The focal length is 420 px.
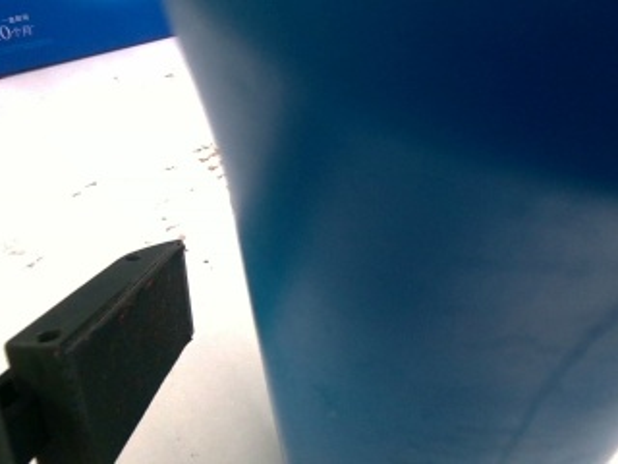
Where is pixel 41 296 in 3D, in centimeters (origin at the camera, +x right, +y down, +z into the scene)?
(-12.1, 2.9, 20.1)

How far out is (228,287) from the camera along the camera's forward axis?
0.658ft

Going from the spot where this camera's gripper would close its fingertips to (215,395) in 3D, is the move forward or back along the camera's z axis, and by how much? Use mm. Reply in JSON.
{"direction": "forward", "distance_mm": 53}

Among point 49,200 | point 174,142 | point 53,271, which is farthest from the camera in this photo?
point 174,142

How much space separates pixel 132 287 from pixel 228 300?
0.391 ft

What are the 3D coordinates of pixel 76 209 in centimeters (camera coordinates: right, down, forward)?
(-12.8, -1.2, 24.3)

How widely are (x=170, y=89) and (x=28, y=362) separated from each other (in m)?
0.317

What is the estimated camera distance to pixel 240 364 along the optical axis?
0.173 m

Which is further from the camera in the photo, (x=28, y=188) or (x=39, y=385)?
(x=28, y=188)

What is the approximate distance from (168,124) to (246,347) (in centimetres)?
19.1

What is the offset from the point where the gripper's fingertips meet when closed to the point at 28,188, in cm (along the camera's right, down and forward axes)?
(-18.2, -3.2, 14.7)

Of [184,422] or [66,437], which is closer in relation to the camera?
[66,437]

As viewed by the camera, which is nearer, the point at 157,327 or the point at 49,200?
the point at 157,327

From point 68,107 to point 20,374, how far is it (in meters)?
0.315

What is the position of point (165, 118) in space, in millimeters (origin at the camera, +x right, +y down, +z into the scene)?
(-102, -81, 311)

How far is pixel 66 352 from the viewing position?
0.203 feet

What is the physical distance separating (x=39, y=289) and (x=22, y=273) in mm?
15

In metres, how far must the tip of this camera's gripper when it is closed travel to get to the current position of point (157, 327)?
0.056

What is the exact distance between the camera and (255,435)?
153 millimetres

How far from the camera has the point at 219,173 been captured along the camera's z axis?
0.264 meters

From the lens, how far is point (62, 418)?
0.212ft

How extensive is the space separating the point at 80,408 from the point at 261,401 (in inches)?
4.17

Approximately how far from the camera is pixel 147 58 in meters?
0.386

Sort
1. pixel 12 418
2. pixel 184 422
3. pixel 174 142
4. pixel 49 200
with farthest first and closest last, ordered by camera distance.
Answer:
pixel 174 142
pixel 49 200
pixel 184 422
pixel 12 418

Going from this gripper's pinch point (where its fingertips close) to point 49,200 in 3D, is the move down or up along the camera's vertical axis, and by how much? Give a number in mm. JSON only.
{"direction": "up", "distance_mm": 24}

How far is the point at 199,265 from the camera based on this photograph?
21.1 centimetres

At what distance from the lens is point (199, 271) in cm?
20.8
